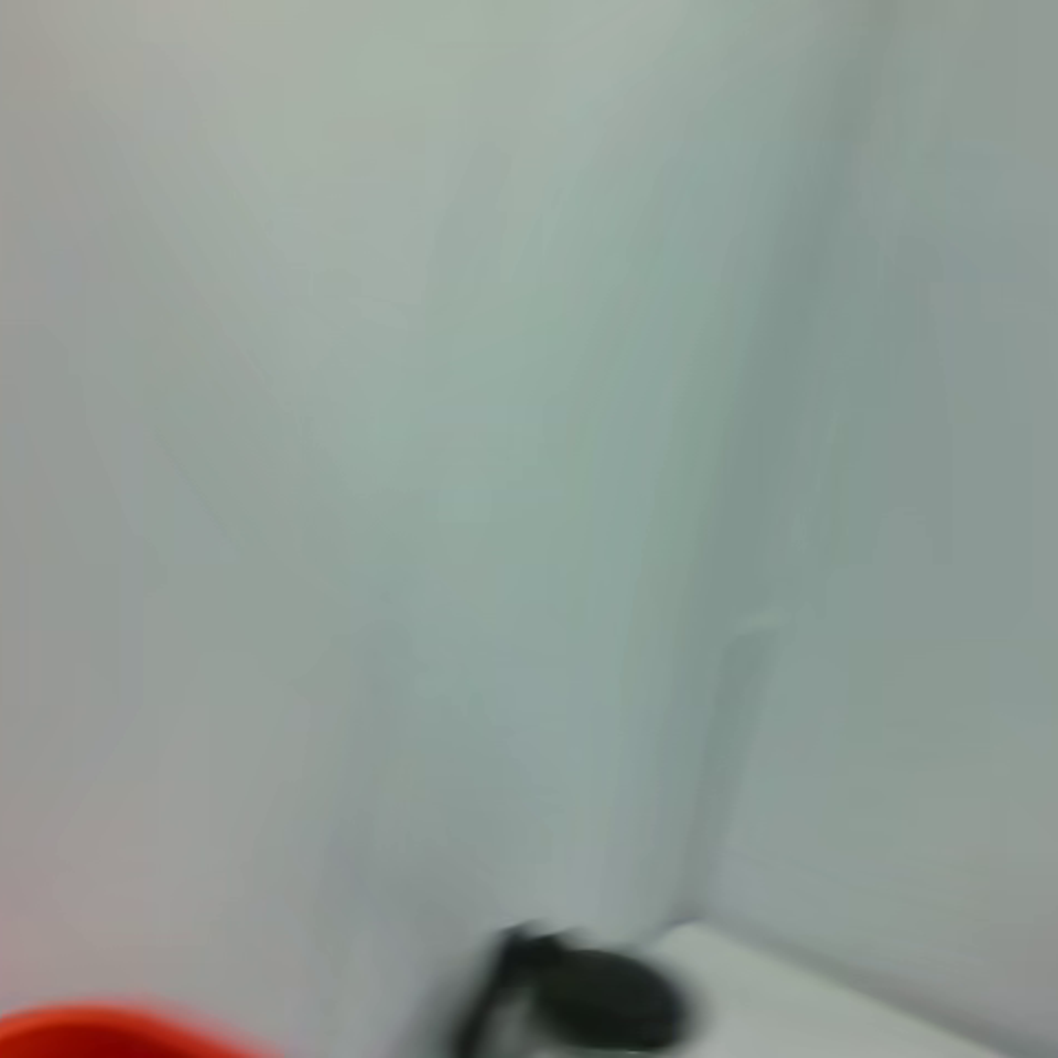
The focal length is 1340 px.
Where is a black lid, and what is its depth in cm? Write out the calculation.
Location: (602, 1001)
Edge pixels: (535, 993), (687, 1010)
Span in pixels = sqrt((687 - 535)^2 + (1010 - 993)^2) = 153 px
Real span ≈ 7.4 cm
Depth = focal length * real span / span in pixels = 1340 * 7.4 / 153 = 64.8 cm
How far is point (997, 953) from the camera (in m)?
0.850
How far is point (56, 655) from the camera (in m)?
0.427
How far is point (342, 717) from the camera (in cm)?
55.1
